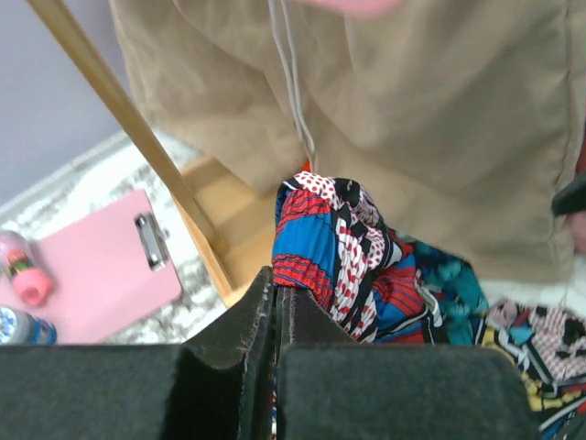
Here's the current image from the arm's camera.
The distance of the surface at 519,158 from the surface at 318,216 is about 0.313 m.
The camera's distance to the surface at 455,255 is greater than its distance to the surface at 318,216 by 0.338 m.
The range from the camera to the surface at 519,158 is 0.364 m.
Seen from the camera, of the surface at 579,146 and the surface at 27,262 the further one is the surface at 27,262.
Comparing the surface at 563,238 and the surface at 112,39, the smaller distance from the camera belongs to the surface at 563,238.
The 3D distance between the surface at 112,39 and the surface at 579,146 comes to 0.619 m.
